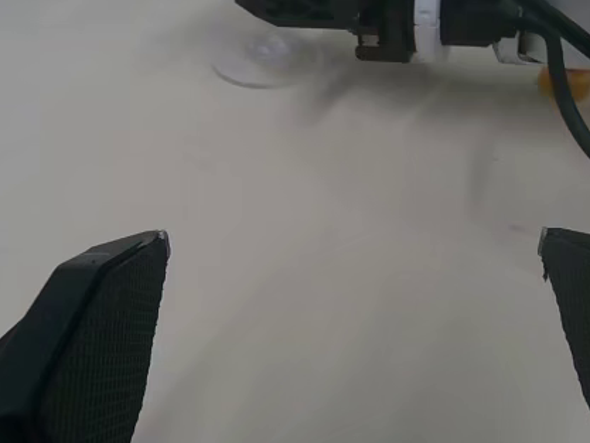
**Estimate how far from the lens the spot at pixel (228, 77) is. Roughly is fine. Use a full sentence.**
From where the picture was taken, the spot at pixel (228, 77) is about 0.32 meters away.

**what depth is the spot at pixel (377, 412) at
Roughly is fine. Use a full sentence.**
As far as I can tell, the spot at pixel (377, 412) is 0.18 meters from the camera.

**how far away is the spot at pixel (171, 54) from the camera in this shot
Roughly is fine. Use a full sentence.**
Measured from the camera, the spot at pixel (171, 54) is 0.34 meters away.

**Please verify whether the lens is less than 0.4 meters from the spot at pixel (251, 313).**
Yes

**I need to know which of the spot at pixel (256, 425) and the spot at pixel (435, 98) is farther from the camera. Use a full sentence.**
Depth comparison of the spot at pixel (256, 425) and the spot at pixel (435, 98): the farther is the spot at pixel (435, 98).

**Now find how far the spot at pixel (435, 98) is from the spot at pixel (297, 309). Roughly is fine. Use a full sentence.**
The segment joining the spot at pixel (297, 309) and the spot at pixel (435, 98) has a length of 0.17 meters.

**If you stretched a string from the spot at pixel (171, 54) straight to the spot at pixel (228, 77), how long would it be? Roughly is fine. Use a full sentence.**
The vector from the spot at pixel (171, 54) to the spot at pixel (228, 77) has a length of 0.05 meters.

